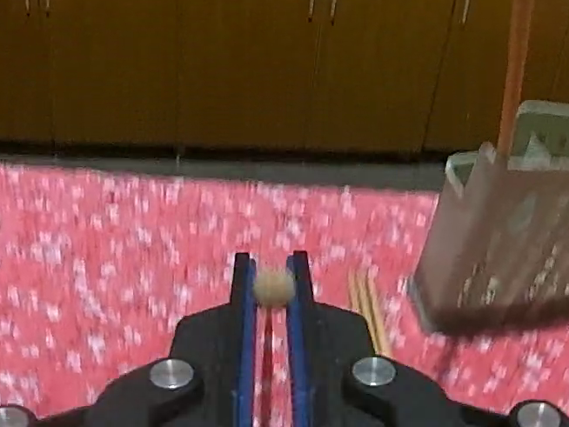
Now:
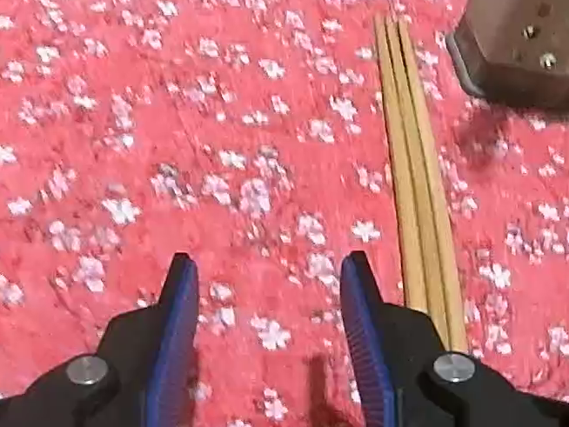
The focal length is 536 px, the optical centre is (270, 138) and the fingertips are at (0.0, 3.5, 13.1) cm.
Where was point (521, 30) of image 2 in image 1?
[462, 283]
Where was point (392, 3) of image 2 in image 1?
[361, 257]
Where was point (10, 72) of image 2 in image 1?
[70, 360]
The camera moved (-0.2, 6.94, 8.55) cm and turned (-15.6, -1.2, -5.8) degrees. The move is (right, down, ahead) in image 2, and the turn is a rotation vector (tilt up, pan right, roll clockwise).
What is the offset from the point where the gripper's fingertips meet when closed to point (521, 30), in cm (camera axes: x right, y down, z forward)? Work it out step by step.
Same point in image 1: (462, 283)
Lens distortion: too large to triangulate
Depth ≈ 23.6 cm
Right of the camera ≈ 12.2 cm
Down from the camera ≈ -5.3 cm
Offset = (right, down, depth) - fingertips = (12.2, -5.3, 23.6) - (0.0, 3.5, 13.1) = (12.2, -8.8, 10.5) cm
If I closed now, would that point be between the fingertips? no
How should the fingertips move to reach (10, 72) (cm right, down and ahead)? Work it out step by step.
Same point in image 1: (70, 360)
Lens distortion: too large to triangulate
Depth ≈ 22.5 cm
Right of the camera ≈ -12.0 cm
Down from the camera ≈ -3.1 cm
Offset = (right, down, depth) - fingertips = (-12.0, -3.1, 22.5) - (0.0, 3.5, 13.1) = (-12.0, -6.6, 9.4) cm
If I closed now, would that point be between the fingertips? no
